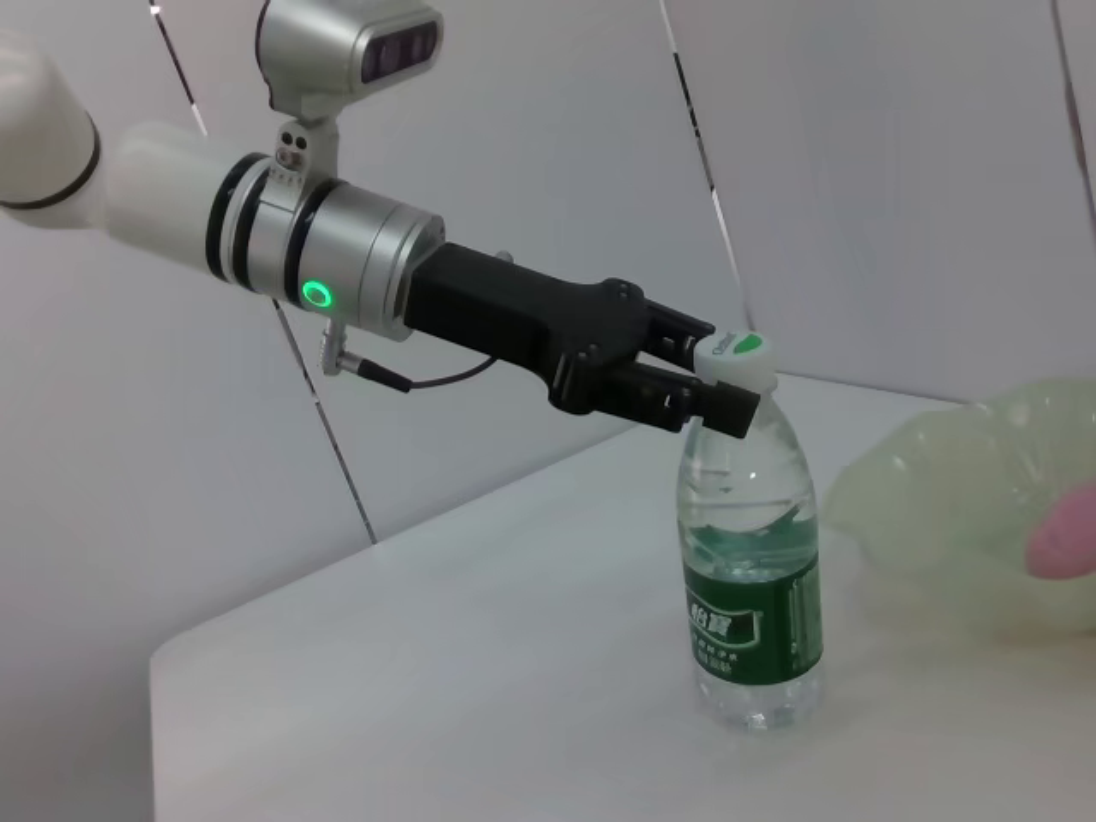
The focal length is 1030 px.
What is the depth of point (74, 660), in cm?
83.4
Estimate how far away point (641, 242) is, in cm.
94.5
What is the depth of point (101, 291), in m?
0.802
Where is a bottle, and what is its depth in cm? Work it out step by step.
Pixel: (747, 512)
Edge pixels: (681, 535), (816, 526)
Apparent size = √((816 − 681)² + (535 − 526)²) = 135 px
True size ≈ 5.8 cm
Depth = focal length × true size ÷ apparent size = 1030 × 5.8 ÷ 135 = 44.3 cm
